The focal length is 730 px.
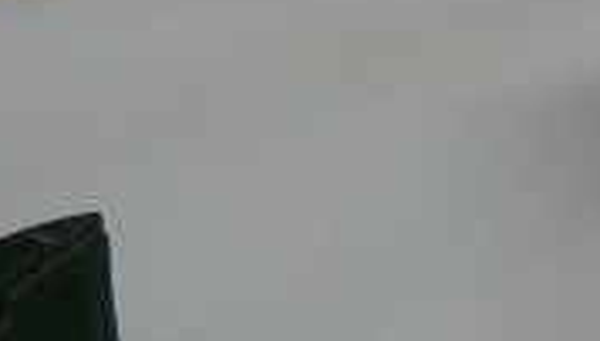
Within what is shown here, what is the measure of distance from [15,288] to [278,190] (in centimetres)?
18.2

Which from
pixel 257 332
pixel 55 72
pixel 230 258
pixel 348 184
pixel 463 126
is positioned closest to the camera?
pixel 257 332

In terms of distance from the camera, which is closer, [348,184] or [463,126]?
[348,184]

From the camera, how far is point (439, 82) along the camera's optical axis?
0.988 ft

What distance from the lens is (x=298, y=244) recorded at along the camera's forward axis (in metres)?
0.235

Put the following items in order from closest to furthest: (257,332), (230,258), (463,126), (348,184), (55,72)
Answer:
(257,332), (230,258), (348,184), (463,126), (55,72)

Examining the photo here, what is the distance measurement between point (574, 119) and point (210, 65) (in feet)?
0.497

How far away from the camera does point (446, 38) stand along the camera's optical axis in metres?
0.327

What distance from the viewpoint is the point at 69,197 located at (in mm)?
259

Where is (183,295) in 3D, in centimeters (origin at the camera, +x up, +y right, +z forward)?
(-3.7, -3.4, 22.2)

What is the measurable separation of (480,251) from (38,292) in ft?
0.565

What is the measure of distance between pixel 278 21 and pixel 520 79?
115 mm

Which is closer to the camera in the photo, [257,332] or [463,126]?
[257,332]

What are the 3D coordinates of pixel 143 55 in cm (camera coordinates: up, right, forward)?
(4.8, -6.5, 32.8)

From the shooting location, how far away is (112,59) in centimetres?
32.5

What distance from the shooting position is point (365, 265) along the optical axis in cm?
22.6

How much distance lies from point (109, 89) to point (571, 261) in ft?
0.631

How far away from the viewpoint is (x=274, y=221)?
24.4cm

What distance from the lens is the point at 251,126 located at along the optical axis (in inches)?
11.21

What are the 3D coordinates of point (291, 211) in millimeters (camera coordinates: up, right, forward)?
(-14, -2, 247)

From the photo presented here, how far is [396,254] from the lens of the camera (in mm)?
229

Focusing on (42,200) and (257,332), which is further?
(42,200)

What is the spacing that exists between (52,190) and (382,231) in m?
0.113
